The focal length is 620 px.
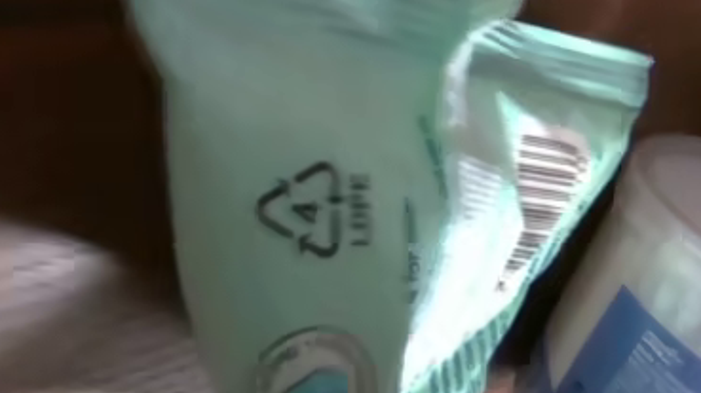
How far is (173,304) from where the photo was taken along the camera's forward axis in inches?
4.21

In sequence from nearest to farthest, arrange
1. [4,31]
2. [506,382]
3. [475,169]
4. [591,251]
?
[4,31], [475,169], [591,251], [506,382]

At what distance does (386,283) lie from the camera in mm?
74

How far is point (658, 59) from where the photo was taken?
5.14 inches

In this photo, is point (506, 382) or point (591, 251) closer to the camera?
point (591, 251)

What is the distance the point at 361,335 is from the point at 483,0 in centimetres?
5.2

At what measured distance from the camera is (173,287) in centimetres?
10.5

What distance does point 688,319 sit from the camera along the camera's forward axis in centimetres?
10.5

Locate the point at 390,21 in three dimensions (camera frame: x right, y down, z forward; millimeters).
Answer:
(5, -23, 83)

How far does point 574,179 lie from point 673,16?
1.86 inches

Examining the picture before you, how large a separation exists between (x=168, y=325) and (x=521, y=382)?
8.8 centimetres

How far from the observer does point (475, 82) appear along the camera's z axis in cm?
9.3

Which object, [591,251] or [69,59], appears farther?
[591,251]

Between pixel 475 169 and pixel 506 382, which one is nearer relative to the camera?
pixel 475 169

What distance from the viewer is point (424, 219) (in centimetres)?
8.5

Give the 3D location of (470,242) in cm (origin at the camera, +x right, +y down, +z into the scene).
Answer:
(1.9, 0.7, 9.8)

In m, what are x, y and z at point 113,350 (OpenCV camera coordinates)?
(-0.042, 0.027, 0.106)

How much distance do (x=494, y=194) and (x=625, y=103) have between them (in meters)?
0.034

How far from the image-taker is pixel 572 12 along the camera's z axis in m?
0.113

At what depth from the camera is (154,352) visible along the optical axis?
0.363ft

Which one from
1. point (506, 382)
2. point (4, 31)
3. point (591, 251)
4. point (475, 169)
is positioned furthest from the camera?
point (506, 382)

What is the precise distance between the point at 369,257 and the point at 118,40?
43 millimetres

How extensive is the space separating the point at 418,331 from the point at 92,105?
0.195ft
